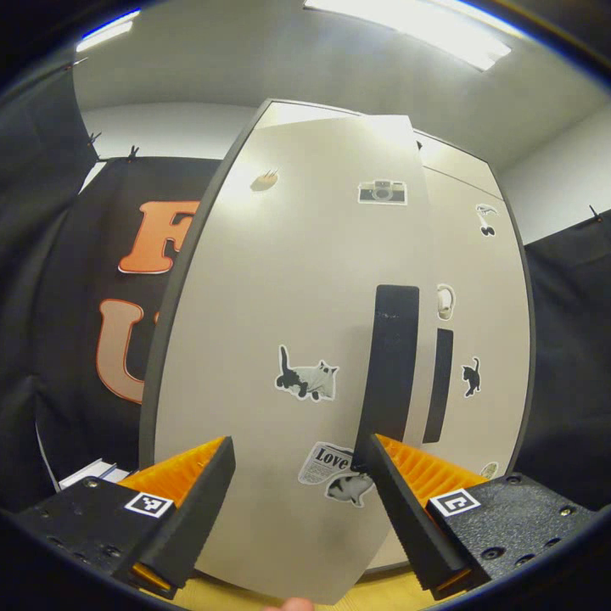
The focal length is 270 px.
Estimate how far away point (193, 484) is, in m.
0.087
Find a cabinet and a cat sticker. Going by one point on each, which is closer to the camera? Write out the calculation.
Cabinet: pixel (484, 279), depth: about 30.1 cm
Cat sticker: pixel (305, 375), depth: about 23.4 cm
Depths: 23.4 < 30.1
Closer to the camera: cat sticker
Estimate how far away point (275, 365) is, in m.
0.237
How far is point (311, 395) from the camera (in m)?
0.229
